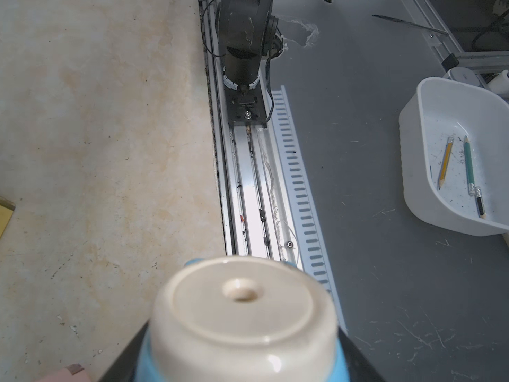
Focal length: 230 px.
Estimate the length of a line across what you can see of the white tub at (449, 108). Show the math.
Actual span ≈ 24.5 cm
Edges: (468, 84), (476, 235)
Apparent span = √((476 - 468)² + (235 - 84)²) = 151 px
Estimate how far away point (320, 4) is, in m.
0.57
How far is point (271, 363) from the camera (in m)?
0.05
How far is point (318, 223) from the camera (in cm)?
35.0
